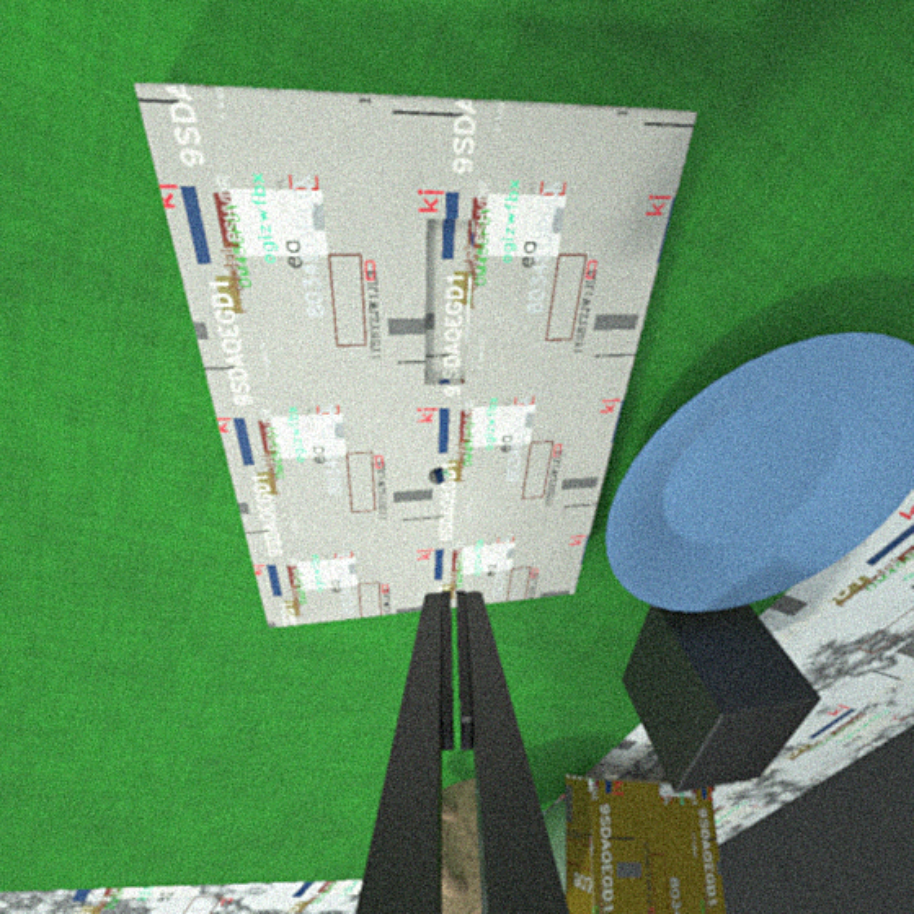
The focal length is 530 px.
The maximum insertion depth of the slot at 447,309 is 0.4cm.
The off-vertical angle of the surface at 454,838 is 6 deg.
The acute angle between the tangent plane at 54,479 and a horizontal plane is 0 deg.
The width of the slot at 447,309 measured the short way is 1.2cm.
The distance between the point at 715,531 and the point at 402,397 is 17.0cm.
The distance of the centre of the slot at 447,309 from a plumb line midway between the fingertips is 3.9cm.
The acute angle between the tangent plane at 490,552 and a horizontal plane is 0 deg.
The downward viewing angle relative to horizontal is 53 deg.
